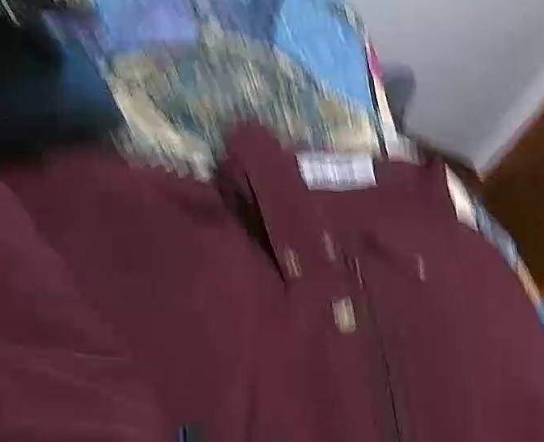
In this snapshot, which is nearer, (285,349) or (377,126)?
(285,349)

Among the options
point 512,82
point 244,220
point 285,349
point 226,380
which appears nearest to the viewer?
point 226,380

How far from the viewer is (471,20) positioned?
5.648 feet

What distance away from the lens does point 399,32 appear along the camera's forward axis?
172.0cm

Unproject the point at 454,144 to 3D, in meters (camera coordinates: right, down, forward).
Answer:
(0.871, -0.383, 2.229)

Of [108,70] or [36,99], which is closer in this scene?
[36,99]

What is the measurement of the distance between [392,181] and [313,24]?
1.569 feet

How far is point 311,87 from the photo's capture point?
0.423 meters

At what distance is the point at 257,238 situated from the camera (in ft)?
0.915

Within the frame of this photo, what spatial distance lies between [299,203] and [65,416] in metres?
0.209

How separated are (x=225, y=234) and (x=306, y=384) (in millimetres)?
97

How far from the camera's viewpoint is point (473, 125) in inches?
84.83

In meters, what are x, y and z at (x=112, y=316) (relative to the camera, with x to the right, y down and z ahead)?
(-0.063, 0.038, 0.188)

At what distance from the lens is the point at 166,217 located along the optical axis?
25.0cm

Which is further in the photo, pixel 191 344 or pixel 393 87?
pixel 393 87

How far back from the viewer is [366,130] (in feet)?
1.358

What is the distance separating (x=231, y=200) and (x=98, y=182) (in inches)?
3.09

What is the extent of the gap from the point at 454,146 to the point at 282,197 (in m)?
2.156

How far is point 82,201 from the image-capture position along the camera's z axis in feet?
0.776

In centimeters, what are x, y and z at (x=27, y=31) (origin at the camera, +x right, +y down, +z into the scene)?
(-11.3, -9.9, 21.1)

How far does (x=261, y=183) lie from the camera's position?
0.293 m

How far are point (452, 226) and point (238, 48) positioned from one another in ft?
0.746

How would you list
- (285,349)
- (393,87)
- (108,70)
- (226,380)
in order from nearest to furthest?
(226,380)
(285,349)
(108,70)
(393,87)
